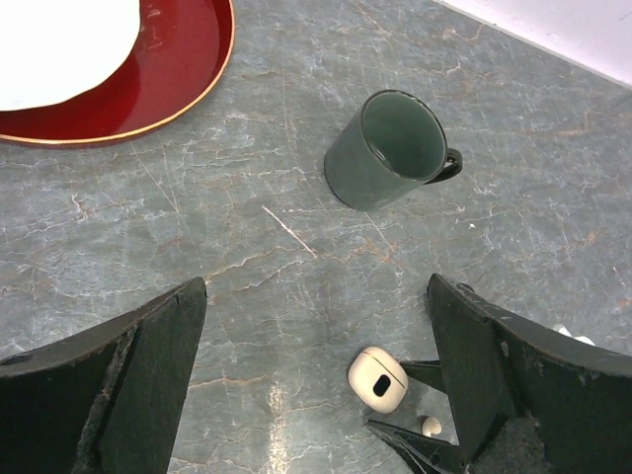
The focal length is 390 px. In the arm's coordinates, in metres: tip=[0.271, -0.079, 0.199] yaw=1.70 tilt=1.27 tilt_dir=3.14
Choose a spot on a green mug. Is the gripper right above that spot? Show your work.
Green mug: pixel (390, 148)
Spot straight below the gripper: (227, 338)
Offset right in the image ≈ 0.145 m
Offset up in the image ≈ 0.196 m
Image right, in the arm's axes = (cos(yaw), sin(yaw)) = (cos(1.70), sin(1.70)) = (-0.129, 0.992)
Image up, in the arm's axes = (-sin(yaw), cos(yaw)) = (-0.992, -0.129)
Move = offset right × image right + offset up × image up = 0.145 × (-0.129, 0.992) + 0.196 × (-0.992, -0.129) = (-0.213, 0.119) m
Goal = tip + move = (0.271, -0.079) + (-0.213, 0.119) = (0.058, 0.040) m
Length of the move = √((-0.213)² + 0.119²) = 0.244 m
Lined up (within 0.02 m)? 0.244 ≥ 0.02, so no
